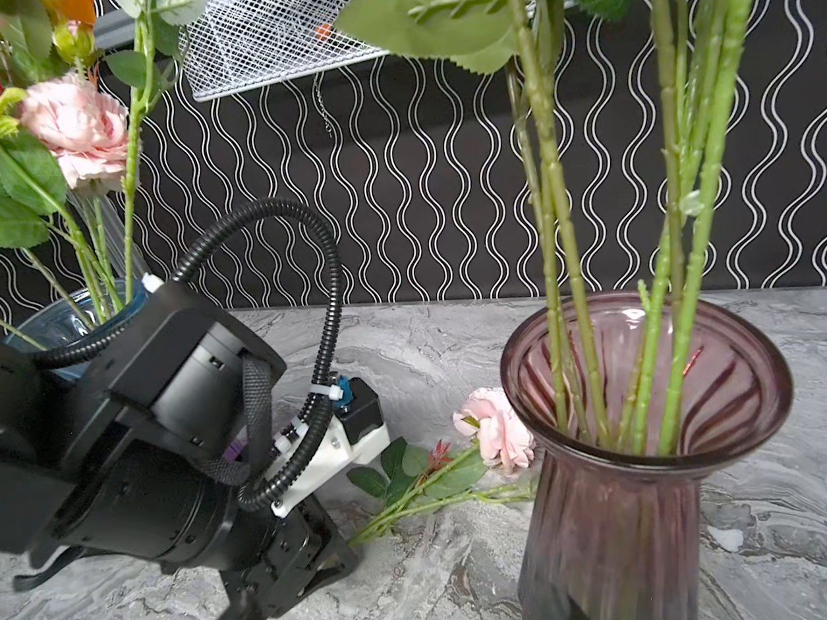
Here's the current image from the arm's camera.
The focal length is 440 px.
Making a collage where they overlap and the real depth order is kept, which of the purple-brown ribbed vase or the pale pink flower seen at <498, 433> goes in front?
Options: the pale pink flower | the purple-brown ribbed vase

the purple-brown ribbed vase

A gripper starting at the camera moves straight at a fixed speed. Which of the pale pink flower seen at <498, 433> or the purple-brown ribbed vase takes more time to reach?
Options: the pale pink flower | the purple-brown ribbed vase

the pale pink flower

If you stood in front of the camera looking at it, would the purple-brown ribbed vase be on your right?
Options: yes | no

no

